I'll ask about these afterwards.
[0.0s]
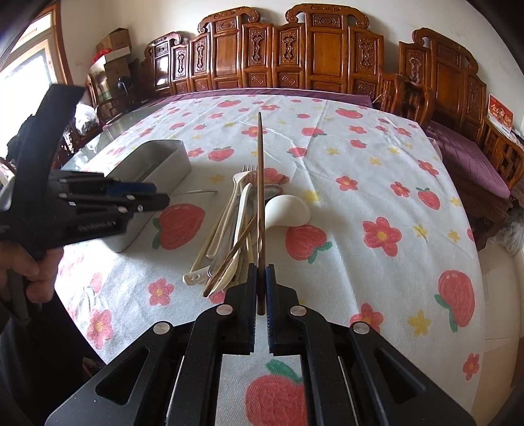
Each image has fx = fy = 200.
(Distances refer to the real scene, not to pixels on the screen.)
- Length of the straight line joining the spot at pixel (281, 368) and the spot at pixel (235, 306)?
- About 0.106 m apart.
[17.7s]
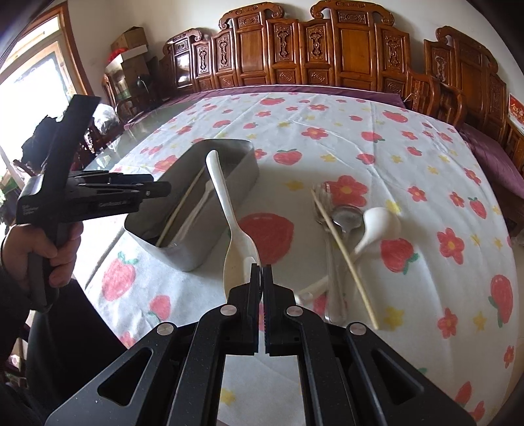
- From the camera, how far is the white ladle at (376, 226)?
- Close to 0.200 m.
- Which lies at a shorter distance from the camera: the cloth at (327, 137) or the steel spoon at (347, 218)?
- The steel spoon, by the look of it.
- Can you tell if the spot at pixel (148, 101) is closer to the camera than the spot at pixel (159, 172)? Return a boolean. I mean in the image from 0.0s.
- false
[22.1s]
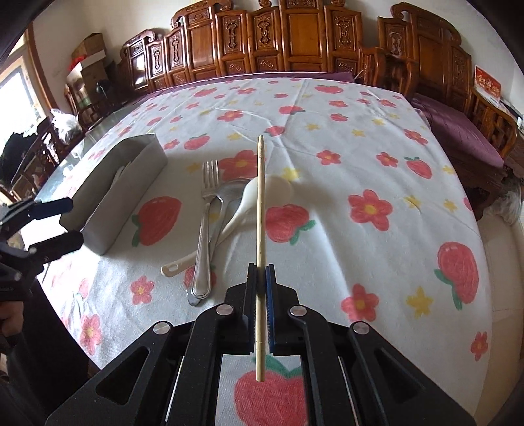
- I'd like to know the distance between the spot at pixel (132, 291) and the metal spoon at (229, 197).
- About 0.160 m, straight-line.
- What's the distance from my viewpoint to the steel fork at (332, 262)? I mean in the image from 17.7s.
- That's 0.205 m.
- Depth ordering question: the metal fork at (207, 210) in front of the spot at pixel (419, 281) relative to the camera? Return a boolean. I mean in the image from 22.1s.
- false
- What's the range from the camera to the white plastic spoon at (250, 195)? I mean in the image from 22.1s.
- Estimated at 0.208 m.
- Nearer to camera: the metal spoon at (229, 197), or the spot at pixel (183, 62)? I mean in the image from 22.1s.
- Going with the metal spoon at (229, 197).
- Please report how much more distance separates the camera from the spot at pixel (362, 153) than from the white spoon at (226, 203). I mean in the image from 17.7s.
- 0.156 m.
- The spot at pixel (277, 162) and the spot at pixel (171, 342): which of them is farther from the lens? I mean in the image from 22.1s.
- The spot at pixel (277, 162), by depth.
